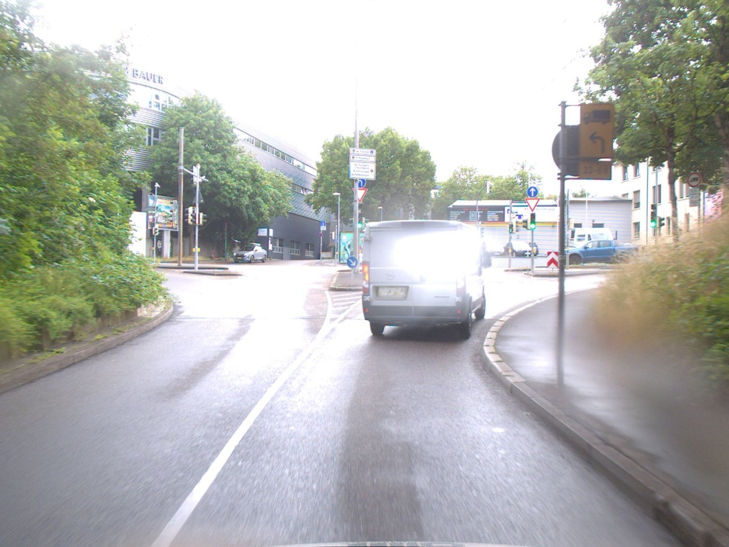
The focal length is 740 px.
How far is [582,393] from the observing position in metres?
8.17

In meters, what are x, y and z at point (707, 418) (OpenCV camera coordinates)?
(3.22, 1.30, 6.91)

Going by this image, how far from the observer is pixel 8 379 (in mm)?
8685

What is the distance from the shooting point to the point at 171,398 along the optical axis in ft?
27.5

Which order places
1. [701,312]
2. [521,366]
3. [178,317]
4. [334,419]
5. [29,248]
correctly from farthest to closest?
[178,317], [29,248], [521,366], [701,312], [334,419]

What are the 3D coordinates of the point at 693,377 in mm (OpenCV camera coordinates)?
(3547, 1071, 7934)

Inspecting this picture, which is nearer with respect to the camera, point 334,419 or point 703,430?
point 703,430

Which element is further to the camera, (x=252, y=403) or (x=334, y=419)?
(x=252, y=403)

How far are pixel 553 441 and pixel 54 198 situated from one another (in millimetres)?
12308

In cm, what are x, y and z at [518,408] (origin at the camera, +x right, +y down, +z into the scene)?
(169, 140, 804)

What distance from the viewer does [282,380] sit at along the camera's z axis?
9.53 metres

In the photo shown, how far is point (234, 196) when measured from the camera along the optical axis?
67.1 metres

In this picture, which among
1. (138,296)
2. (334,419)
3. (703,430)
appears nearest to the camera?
(703,430)

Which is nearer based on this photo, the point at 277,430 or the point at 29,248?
the point at 277,430

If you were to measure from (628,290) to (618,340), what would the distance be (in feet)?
2.56

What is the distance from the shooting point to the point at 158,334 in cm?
1462

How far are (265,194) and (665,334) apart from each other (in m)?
65.4

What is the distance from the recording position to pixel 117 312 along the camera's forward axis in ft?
46.5

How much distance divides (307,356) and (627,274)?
18.9 feet

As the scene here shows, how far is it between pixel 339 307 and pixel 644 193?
217 ft

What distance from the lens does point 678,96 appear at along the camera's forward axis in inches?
669

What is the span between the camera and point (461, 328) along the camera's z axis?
13.5m

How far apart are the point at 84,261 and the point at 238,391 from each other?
8.26m
